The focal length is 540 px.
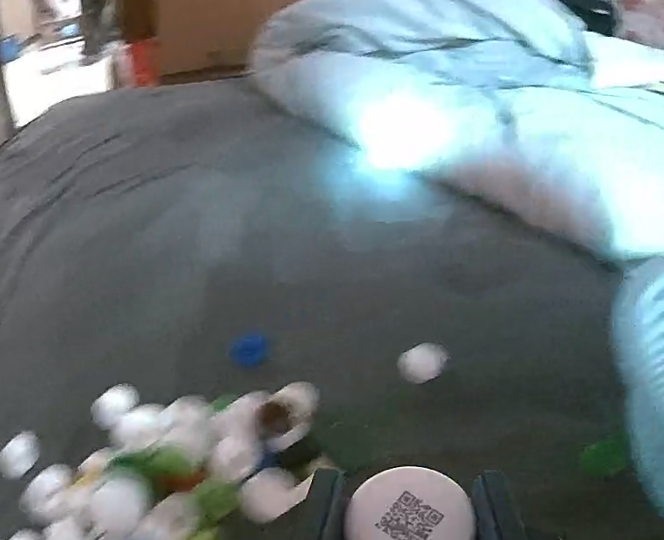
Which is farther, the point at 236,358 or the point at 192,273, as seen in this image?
the point at 192,273

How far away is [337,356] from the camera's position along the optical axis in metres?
0.46

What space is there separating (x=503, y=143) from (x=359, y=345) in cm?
37.8

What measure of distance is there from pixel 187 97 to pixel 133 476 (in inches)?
36.51

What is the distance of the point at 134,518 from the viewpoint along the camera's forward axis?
0.29 metres

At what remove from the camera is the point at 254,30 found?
149.4 centimetres

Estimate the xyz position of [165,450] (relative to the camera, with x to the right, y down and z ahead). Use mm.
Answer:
(-111, 114, 328)

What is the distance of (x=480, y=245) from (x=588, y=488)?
33.1 centimetres

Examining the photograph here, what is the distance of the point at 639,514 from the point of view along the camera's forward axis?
1.044ft

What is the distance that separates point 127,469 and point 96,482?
25mm

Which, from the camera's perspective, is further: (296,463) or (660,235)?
(660,235)

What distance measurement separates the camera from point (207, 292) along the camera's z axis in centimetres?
53.8

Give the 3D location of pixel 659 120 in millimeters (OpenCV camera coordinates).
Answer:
(605, -306, 866)

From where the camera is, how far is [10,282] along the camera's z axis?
21.88 inches

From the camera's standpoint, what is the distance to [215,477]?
0.33 meters

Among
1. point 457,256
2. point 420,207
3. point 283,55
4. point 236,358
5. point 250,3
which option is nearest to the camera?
point 236,358

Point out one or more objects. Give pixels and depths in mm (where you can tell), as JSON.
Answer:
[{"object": "white bottle cap", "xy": [410, 523], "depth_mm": 96}, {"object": "loose white cap", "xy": [421, 363], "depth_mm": 443}, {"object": "green cap", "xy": [603, 456], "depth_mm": 358}, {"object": "pale blue duvet", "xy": [502, 91]}, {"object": "blue cap", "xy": [249, 347], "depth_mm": 465}]

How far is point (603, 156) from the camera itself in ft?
2.06
